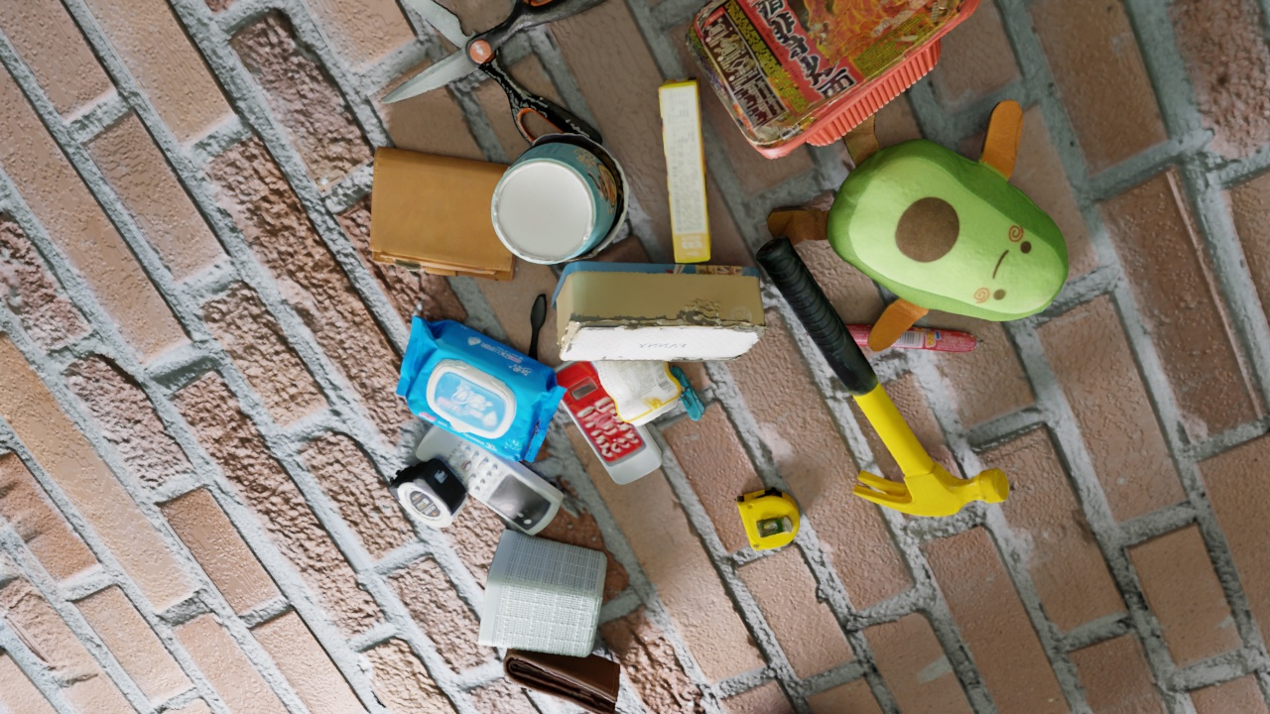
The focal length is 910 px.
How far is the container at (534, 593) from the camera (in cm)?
90.4
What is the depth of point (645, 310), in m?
0.731
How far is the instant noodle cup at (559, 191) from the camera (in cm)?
72.6
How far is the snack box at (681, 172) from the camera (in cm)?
74.6
